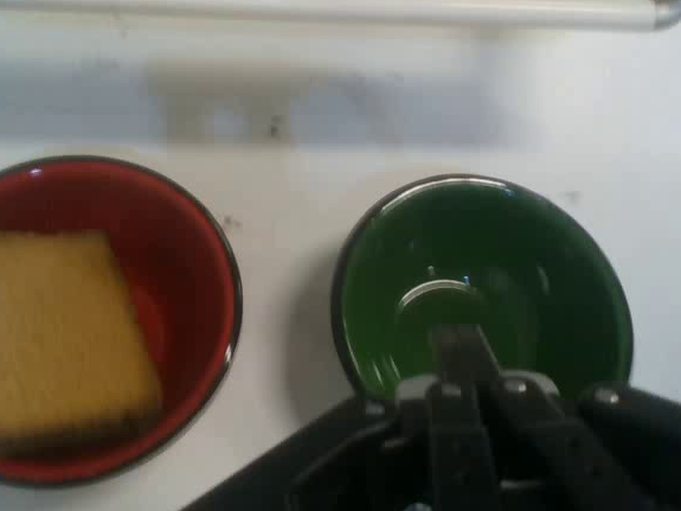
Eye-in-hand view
From the green bowl @ x=541, y=273, how far is the red bowl @ x=192, y=273 in cm? Reply in plain English.
Roughly 18.4 cm.
Tell me the distance from the viewpoint to the green bowl @ x=541, y=273. In cm, please. Reply in plain English.
Close to 38.6 cm.
Give me the depth of the red bowl @ x=192, y=273. In cm, please. Reply in plain English.
Estimated at 36.1 cm.
